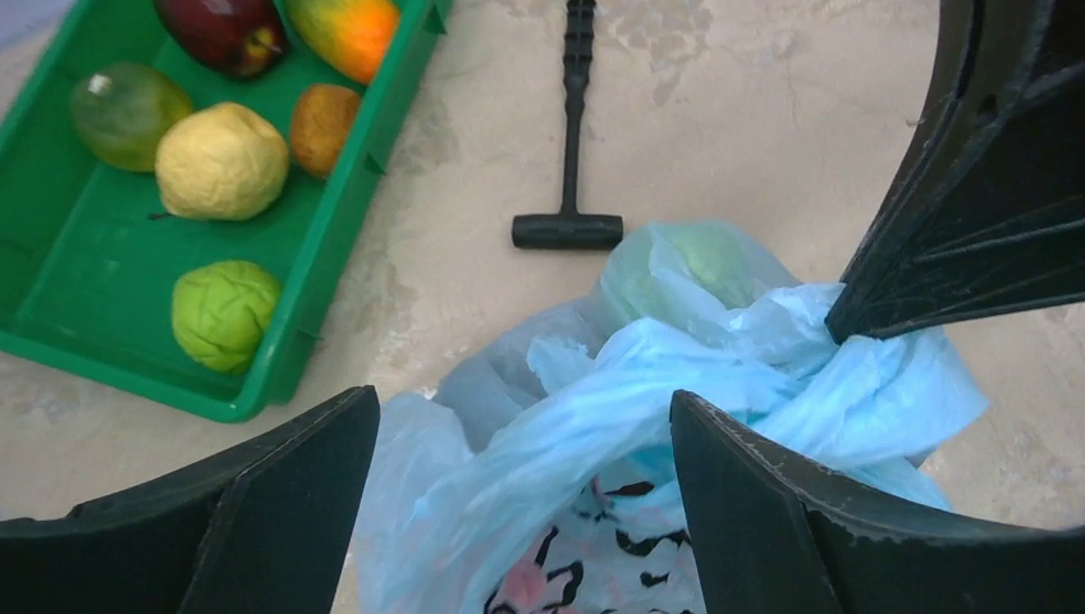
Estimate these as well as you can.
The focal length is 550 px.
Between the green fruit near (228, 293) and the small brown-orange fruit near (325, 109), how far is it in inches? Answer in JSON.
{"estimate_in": 5.5}
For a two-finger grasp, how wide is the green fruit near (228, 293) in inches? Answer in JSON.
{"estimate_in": 2.2}
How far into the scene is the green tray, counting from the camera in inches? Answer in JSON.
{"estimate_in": 15.5}
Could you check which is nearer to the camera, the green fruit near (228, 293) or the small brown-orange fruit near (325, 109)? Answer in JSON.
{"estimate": "green fruit"}
